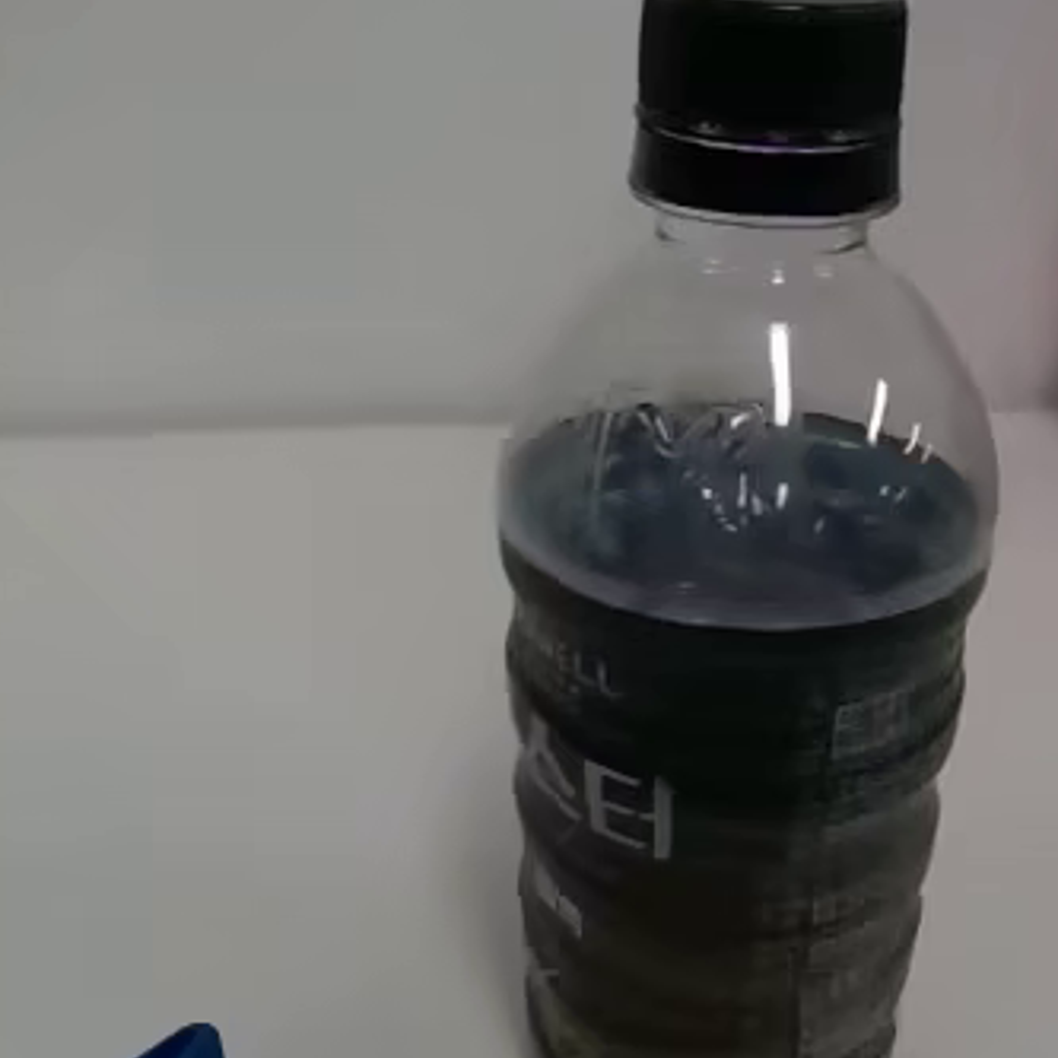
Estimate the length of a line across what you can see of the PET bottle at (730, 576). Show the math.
True span ≈ 6.4 cm
Opposite edges: (506, 576), (986, 576)
Apparent span = 986 - 506 = 480 px
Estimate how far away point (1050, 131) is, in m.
0.46
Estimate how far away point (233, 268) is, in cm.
44.8
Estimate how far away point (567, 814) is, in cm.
17.9
